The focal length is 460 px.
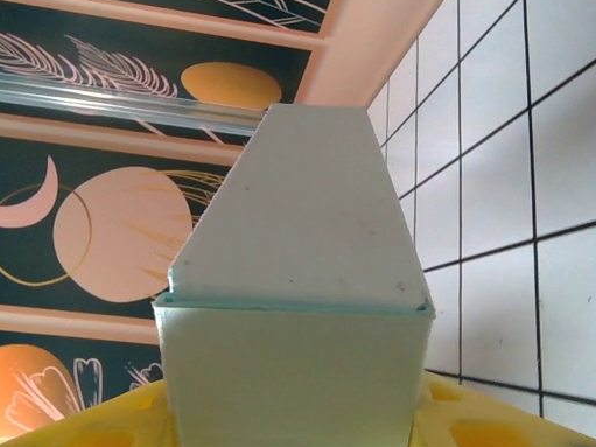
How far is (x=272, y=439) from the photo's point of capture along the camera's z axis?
0.253 ft

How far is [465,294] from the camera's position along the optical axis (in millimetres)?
403

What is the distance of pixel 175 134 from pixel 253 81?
8.01 inches

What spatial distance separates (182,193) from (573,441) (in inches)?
33.59

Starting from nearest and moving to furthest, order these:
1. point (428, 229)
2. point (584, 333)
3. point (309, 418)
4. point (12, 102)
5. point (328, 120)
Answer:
1. point (309, 418)
2. point (328, 120)
3. point (584, 333)
4. point (428, 229)
5. point (12, 102)

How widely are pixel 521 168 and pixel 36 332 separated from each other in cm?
78.7

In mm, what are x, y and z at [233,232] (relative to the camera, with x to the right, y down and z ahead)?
(-12, 2, 82)

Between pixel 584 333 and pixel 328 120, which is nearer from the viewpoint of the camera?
pixel 328 120

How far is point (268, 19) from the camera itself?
25.06 inches

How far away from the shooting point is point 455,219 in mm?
438

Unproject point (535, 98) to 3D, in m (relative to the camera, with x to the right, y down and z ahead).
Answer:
(0.173, -0.091, 0.342)

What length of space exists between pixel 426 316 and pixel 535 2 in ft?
1.232

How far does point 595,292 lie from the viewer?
10.51 inches

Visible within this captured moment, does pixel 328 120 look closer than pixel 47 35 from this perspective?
Yes

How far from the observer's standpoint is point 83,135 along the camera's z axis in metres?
0.860

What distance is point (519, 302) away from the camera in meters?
0.330

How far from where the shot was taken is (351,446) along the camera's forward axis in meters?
0.077

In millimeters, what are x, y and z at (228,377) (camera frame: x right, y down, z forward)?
(-11, 24, 71)

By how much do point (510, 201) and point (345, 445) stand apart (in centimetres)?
32.3

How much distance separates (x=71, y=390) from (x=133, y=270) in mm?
228

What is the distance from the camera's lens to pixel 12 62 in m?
0.781

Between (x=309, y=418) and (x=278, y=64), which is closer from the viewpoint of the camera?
(x=309, y=418)

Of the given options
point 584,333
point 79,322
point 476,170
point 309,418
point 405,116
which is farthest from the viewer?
point 79,322
